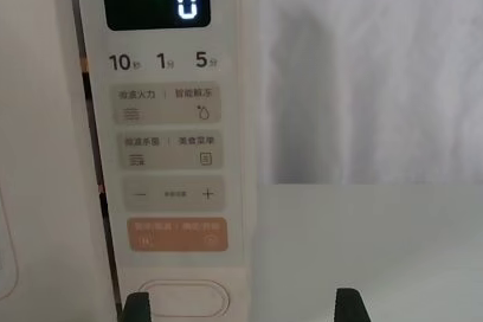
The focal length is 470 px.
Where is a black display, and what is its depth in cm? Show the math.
Location: (175, 1)
Endpoints: (106, 6), (210, 1)
Size in pixels = √((210 − 106)² + (6 − 1)²) = 104 px
Actual size ≈ 5.2 cm
Depth = focal length × actual size ÷ size in pixels = 470 × 5.2 ÷ 104 = 23.5 cm
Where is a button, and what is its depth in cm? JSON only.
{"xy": [199, 300], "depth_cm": 29.1}
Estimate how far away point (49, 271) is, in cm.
27.6
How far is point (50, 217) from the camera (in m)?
0.261
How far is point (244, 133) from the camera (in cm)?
25.4
